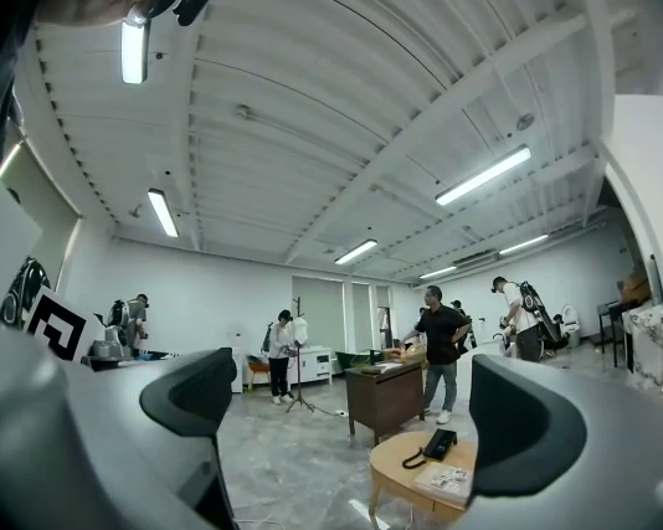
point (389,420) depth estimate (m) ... 1.4
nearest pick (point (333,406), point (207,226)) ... point (333,406)
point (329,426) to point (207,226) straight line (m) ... 3.5
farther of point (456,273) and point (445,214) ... point (456,273)
